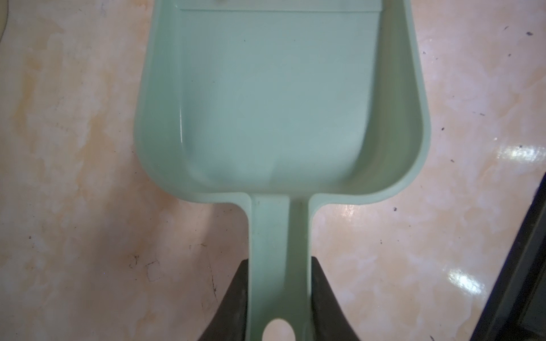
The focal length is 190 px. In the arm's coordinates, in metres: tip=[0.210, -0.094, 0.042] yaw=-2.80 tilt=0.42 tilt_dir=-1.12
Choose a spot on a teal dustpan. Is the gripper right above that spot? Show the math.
Teal dustpan: at (281, 120)
Where the gripper would land: (273, 273)
Error right in the image ≈ 0.004 m
Error up in the image ≈ 0.076 m
Image right, in the arm's axes = (cos(yaw), sin(yaw)) = (cos(-2.80), sin(-2.80)) = (-0.942, -0.335)
Image up, in the arm's axes = (-sin(yaw), cos(yaw)) = (0.335, -0.942)
Move = error right * image right + error up * image up = 0.004 * (-0.942, -0.335) + 0.076 * (0.335, -0.942) = (0.022, -0.073) m
Target = tip + move = (0.210, -0.094) + (0.022, -0.073) = (0.232, -0.167) m
Distance to move = sqrt(0.022^2 + (-0.073)^2) = 0.076 m
Lined up (within 0.02 m)? 0.076 >= 0.02, so no
